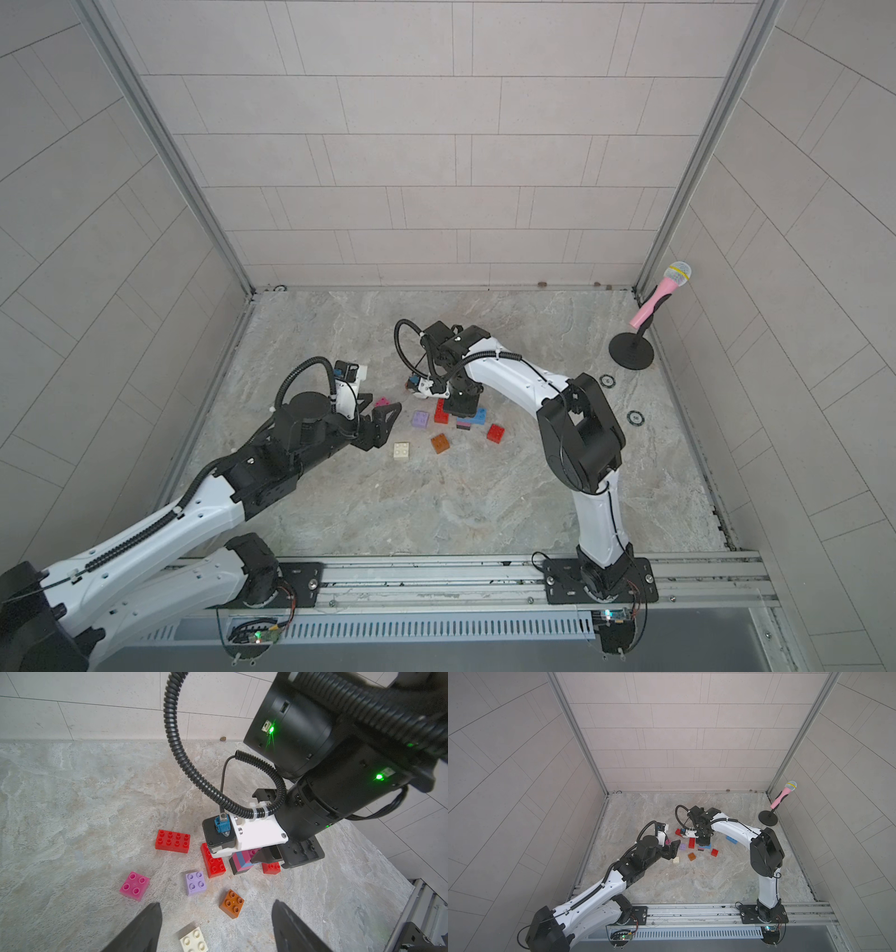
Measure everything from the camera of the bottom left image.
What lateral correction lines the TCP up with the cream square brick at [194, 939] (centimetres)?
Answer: 3 cm left
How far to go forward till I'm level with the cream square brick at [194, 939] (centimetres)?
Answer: approx. 6 cm
